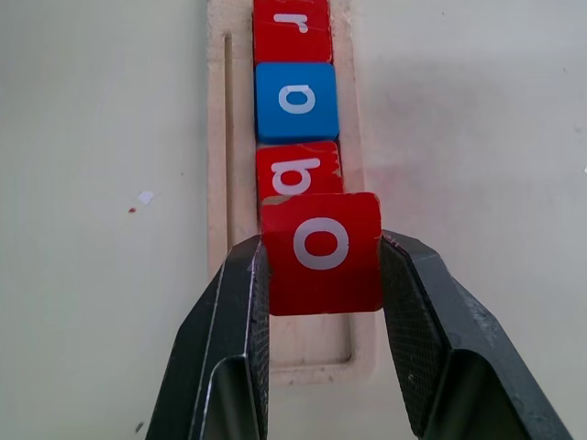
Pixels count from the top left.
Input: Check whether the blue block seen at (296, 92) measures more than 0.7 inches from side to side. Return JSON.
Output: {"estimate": true}
